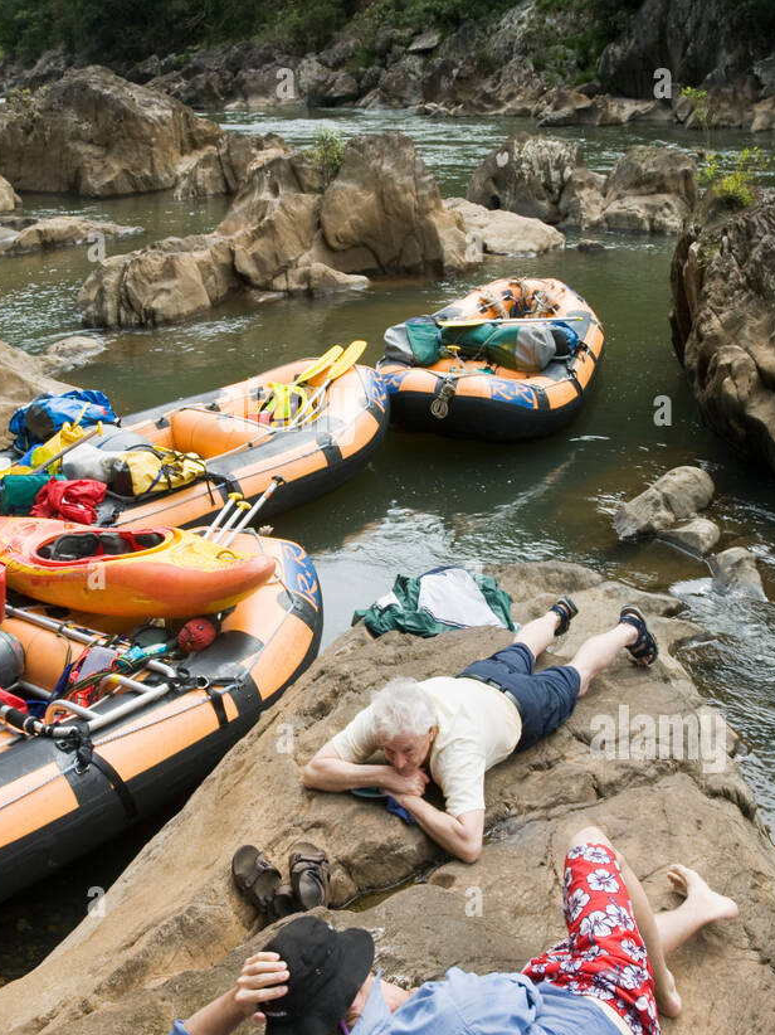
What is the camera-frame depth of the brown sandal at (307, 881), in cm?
347.7
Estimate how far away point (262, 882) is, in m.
3.494
